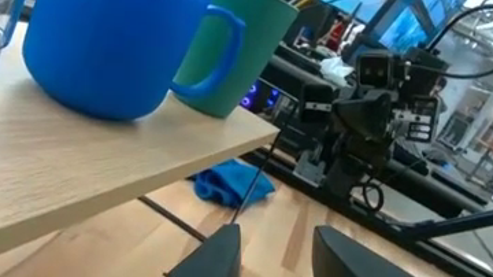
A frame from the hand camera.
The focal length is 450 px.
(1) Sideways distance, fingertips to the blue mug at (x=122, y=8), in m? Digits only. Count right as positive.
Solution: -0.067
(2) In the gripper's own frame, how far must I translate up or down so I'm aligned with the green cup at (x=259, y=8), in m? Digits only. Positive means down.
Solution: -0.052
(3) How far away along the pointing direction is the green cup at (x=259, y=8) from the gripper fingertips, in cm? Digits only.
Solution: 26.0
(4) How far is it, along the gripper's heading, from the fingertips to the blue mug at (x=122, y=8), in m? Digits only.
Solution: 0.131
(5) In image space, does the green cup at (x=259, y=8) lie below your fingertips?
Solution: no
